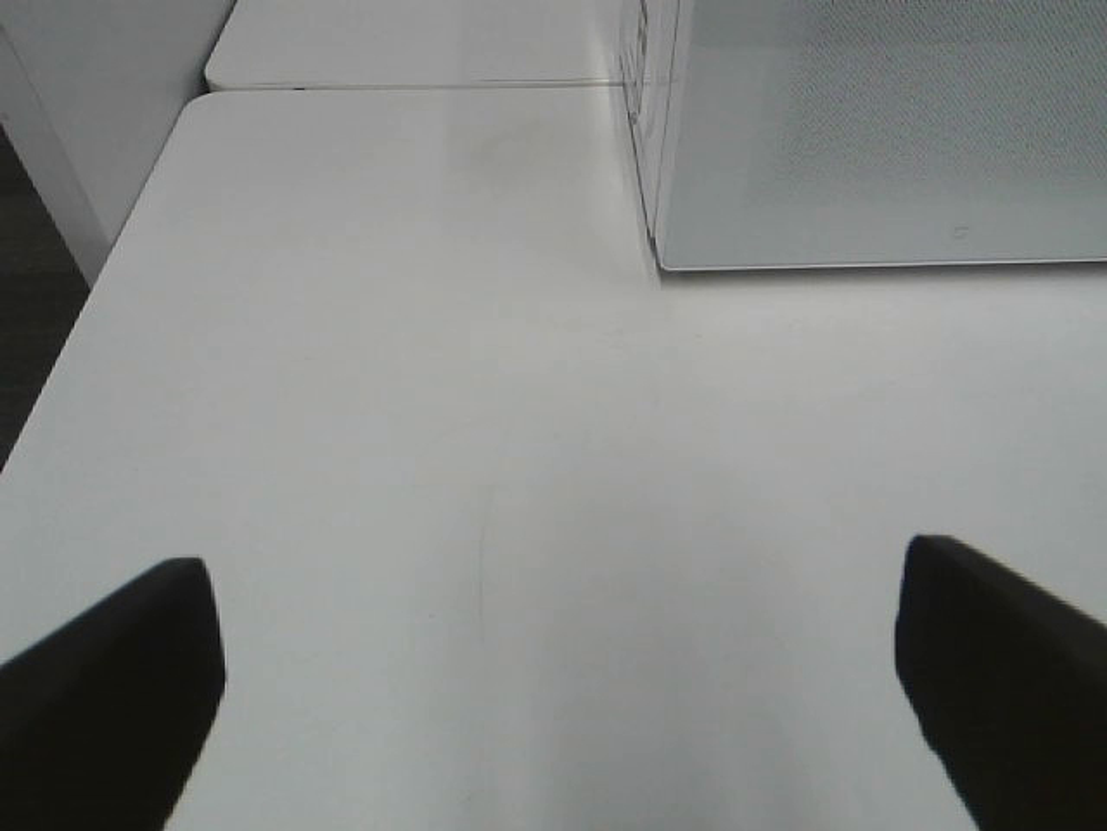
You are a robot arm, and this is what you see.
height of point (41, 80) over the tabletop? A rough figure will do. It's 110 mm up.
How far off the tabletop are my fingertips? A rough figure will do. The tips are 249 mm up.
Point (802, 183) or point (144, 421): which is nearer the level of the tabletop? It's point (144, 421).
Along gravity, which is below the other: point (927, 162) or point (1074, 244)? It's point (1074, 244).
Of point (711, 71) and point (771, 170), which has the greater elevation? Point (711, 71) is higher.
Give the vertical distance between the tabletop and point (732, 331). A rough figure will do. Its height is 0 mm.
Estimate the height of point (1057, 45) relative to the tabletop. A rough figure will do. It's 153 mm up.
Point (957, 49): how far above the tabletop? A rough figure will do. It's 152 mm up.
